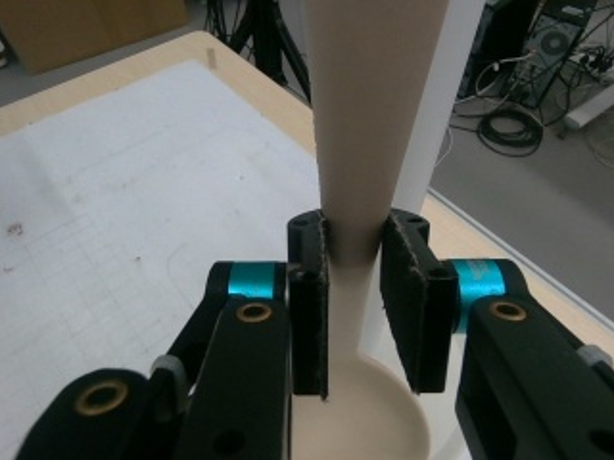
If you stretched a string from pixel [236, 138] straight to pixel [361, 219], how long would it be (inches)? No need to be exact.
19

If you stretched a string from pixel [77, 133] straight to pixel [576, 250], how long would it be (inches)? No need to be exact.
50

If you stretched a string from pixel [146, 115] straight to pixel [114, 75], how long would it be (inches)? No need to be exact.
5

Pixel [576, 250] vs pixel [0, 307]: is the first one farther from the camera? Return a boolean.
true

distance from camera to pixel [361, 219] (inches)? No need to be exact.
4

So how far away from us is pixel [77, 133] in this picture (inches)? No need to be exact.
23

